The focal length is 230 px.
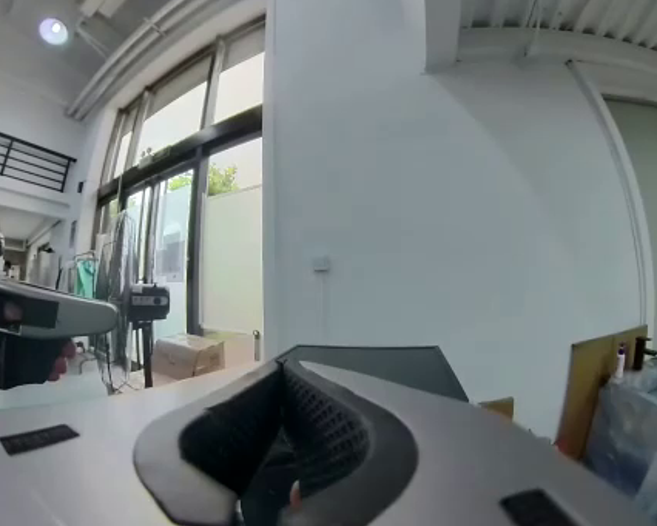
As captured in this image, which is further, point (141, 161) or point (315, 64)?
point (141, 161)

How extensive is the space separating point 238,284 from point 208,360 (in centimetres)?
67.8

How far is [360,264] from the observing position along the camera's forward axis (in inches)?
52.43

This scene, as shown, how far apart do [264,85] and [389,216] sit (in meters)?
1.531

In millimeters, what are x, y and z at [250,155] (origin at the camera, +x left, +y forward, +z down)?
(719, 1984, -1033)

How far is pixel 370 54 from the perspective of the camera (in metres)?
1.376

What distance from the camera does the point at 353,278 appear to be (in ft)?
4.376

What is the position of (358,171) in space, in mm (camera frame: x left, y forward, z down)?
(-194, 1365, -548)

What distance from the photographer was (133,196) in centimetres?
248.6

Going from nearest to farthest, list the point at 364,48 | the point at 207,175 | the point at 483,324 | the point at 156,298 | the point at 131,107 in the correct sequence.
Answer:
1. the point at 156,298
2. the point at 483,324
3. the point at 364,48
4. the point at 207,175
5. the point at 131,107

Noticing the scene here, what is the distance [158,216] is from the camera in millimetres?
2273

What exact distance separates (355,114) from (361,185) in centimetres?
51.9

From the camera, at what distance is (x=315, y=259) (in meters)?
1.400

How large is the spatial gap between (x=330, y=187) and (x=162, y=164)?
2285 mm

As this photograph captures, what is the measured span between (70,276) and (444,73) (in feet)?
15.148

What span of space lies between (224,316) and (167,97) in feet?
11.142

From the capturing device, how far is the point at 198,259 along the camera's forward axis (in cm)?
203.2

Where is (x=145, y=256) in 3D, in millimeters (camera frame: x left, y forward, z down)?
(2171, 2259, -38)

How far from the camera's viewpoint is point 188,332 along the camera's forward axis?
1992 mm

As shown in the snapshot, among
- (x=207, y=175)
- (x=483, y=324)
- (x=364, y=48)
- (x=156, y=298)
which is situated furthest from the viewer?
(x=207, y=175)

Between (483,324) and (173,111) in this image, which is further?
(173,111)

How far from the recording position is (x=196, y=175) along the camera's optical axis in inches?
82.21

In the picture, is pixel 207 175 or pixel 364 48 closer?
pixel 364 48
